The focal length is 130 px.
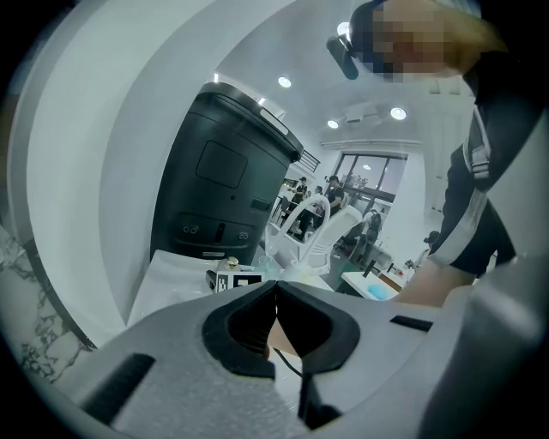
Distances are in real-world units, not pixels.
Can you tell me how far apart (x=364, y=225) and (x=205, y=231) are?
4785mm

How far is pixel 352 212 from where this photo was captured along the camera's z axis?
0.665 m

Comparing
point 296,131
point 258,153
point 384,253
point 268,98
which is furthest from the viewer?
point 296,131

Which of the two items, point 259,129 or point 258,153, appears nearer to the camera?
point 259,129

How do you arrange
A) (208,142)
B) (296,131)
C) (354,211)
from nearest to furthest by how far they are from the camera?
(208,142) → (354,211) → (296,131)

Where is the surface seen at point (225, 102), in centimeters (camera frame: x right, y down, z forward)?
(-15.0, -35.0, 30.1)

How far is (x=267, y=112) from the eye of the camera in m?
0.346

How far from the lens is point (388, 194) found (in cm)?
377.9

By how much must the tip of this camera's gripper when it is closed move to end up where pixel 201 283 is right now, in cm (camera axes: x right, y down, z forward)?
(-21.0, 12.8, 19.7)

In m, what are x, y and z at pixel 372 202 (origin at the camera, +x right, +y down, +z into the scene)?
(3.716, -0.570, 4.226)

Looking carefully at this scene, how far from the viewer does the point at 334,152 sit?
5839mm

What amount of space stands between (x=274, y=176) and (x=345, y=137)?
6.494 meters

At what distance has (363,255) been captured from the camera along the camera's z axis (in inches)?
133.90

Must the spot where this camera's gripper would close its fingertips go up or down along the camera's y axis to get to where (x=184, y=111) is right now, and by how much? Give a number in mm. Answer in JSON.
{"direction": "up", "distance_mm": 310}

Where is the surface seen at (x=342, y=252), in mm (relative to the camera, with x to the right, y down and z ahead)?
(2140, 1098, 3742)

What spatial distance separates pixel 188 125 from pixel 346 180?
20.640 ft

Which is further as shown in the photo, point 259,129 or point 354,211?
point 354,211

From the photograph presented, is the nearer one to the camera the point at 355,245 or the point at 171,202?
the point at 171,202

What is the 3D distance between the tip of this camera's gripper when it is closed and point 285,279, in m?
0.379

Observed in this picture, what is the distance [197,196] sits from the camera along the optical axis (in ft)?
1.286

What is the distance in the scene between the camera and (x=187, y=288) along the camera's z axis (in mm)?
272

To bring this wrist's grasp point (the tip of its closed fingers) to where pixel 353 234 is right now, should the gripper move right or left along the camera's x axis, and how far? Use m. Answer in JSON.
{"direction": "right", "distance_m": 2.602}

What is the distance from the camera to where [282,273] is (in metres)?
0.457

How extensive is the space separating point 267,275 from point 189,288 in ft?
0.735

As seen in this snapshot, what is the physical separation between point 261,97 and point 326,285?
6.462 metres

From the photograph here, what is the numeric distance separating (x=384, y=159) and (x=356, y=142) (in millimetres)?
1410

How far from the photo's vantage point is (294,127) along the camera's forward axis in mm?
5190
